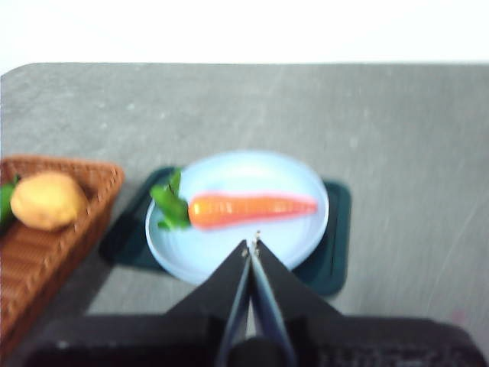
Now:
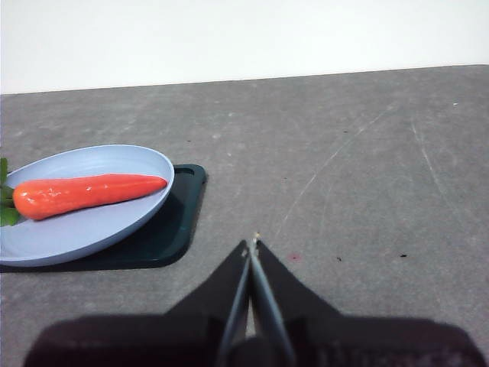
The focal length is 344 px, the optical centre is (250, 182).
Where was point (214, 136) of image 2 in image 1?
[351, 143]
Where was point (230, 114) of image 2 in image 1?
[365, 112]
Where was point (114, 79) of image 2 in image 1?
[241, 55]
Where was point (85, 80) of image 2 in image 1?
[212, 55]
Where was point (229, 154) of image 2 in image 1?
[371, 169]
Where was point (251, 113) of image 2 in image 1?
[390, 114]
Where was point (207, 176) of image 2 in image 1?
[351, 197]
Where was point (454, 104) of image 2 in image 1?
out of view
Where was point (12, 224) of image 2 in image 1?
[183, 231]
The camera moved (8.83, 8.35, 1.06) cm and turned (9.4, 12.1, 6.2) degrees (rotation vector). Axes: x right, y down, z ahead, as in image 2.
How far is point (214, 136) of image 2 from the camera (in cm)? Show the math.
Same point in image 1: (351, 143)
Lens distortion: small
Corrected for the turn = (351, 143) rotated by (-9.4, -12.1, -6.2) degrees = (274, 194)
Parallax in x = 274 - 214 = 60 px
Pixels from centre = 274 - 250 = 24 px
Depth = (focal length · move right - pixels from centre · move ahead) / parallax = (344 · 8.83 - 24 · 1.06) / 60 = (3037.52 - 25.44) / 60 = 3012.08 / 60 = 50.2 cm
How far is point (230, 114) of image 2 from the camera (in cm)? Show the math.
Same point in image 1: (365, 112)
Lens distortion: small
Corrected for the turn = (365, 112) rotated by (-9.4, -12.1, -6.2) degrees = (282, 164)
Parallax in x = 282 - 230 = 52 px
Pixels from centre = 282 - 250 = 32 px
Depth = (focal length · move right - pixels from centre · move ahead) / parallax = (344 · 8.83 - 32 · 1.06) / 52 = (3037.52 - 33.92) / 52 = 3003.6 / 52 = 57.8 cm
